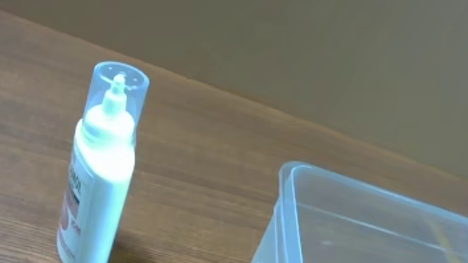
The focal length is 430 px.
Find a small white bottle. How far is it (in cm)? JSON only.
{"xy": [102, 165], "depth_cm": 23.5}
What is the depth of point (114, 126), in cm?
23.7
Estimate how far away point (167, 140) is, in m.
0.456
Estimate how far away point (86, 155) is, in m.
0.235
